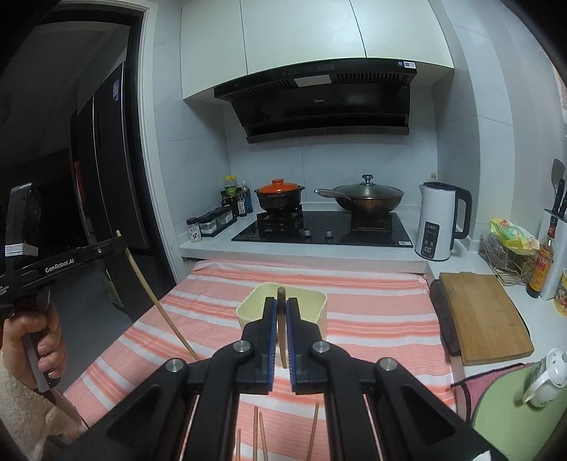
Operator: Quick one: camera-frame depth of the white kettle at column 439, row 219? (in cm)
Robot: 53.7 centimetres.
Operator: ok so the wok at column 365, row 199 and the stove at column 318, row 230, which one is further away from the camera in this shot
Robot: The stove.
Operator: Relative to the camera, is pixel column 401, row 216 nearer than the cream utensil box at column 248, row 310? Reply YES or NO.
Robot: NO.
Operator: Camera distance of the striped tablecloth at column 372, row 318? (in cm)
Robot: 49.5 centimetres.
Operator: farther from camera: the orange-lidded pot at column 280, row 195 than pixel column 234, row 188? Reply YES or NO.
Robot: NO.
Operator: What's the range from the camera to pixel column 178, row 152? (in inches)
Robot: 35.2 inches.
